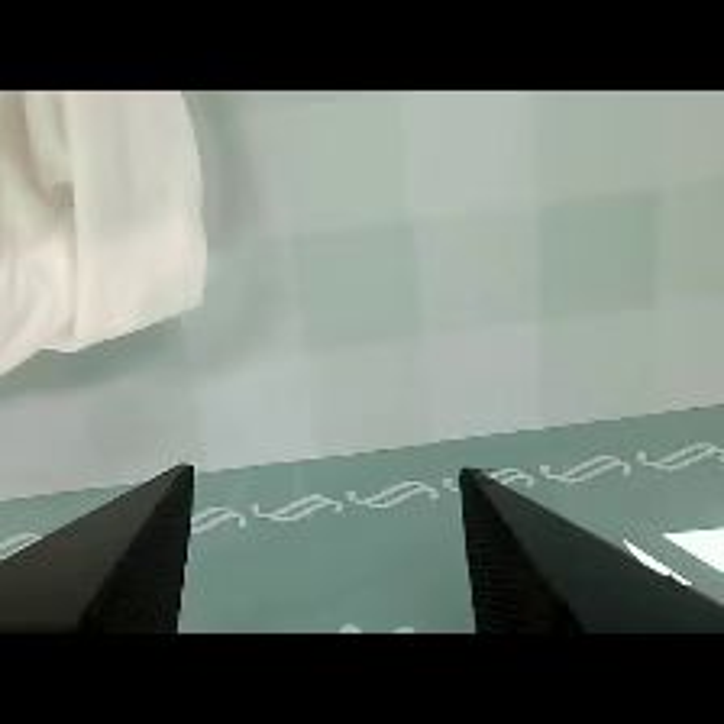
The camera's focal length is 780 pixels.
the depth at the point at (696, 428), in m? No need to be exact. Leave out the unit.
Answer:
0.27
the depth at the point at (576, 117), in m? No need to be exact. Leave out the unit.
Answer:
0.23
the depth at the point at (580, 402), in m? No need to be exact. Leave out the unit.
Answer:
0.26
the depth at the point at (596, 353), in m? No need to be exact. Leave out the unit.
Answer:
0.26
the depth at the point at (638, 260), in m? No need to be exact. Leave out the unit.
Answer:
0.25
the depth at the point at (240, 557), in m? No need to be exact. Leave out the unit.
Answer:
0.28
